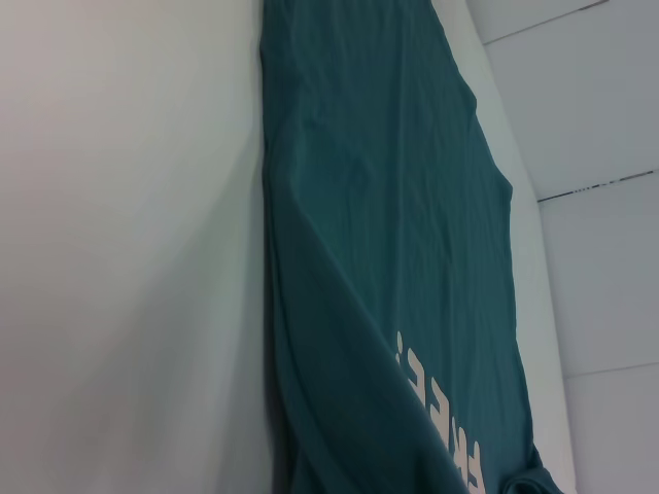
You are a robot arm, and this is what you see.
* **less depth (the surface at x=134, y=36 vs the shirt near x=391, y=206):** surface at x=134, y=36
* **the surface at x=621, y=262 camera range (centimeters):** 108.5
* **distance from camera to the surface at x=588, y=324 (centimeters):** 105.3
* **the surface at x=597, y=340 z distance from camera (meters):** 1.030
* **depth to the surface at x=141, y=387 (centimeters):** 17.9
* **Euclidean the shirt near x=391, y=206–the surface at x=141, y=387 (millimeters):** 263
